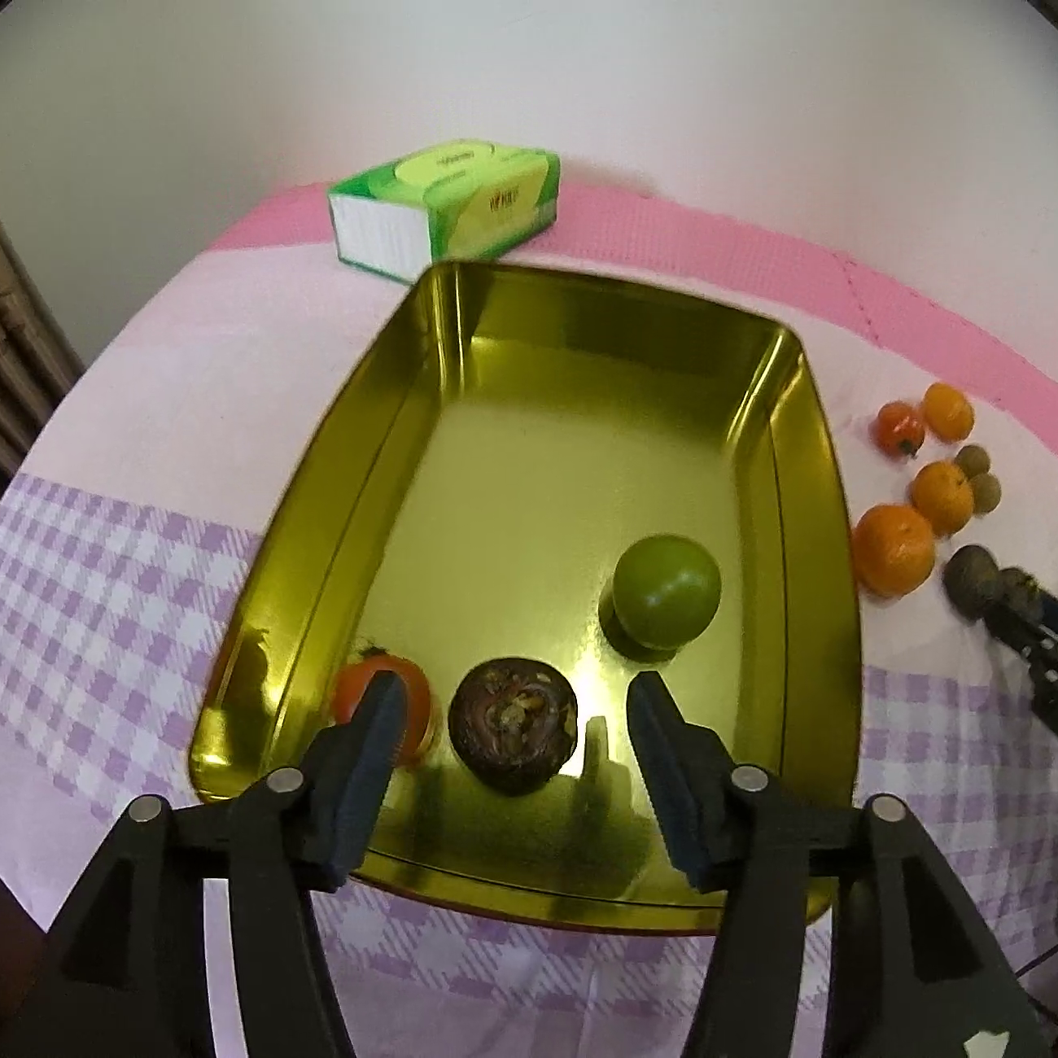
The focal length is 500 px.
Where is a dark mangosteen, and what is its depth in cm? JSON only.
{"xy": [511, 725], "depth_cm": 12.8}
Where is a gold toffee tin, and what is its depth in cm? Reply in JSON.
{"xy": [389, 456], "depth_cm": 20.2}
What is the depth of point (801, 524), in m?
0.173
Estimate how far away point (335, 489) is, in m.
0.169
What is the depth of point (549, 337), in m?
0.232
